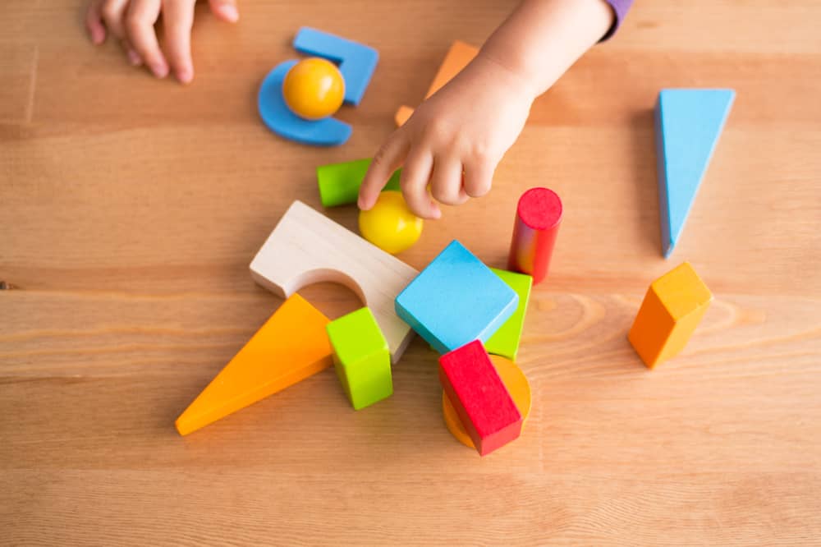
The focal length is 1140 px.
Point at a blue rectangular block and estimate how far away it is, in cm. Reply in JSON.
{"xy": [456, 301], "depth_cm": 59.1}
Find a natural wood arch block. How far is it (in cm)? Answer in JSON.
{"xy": [334, 262], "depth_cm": 62.3}
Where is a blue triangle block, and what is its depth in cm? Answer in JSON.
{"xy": [685, 150], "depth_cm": 65.5}
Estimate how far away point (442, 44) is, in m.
0.706
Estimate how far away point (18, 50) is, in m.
0.717
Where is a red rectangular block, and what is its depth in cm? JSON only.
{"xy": [479, 397], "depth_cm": 55.1}
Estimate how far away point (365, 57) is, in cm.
69.5
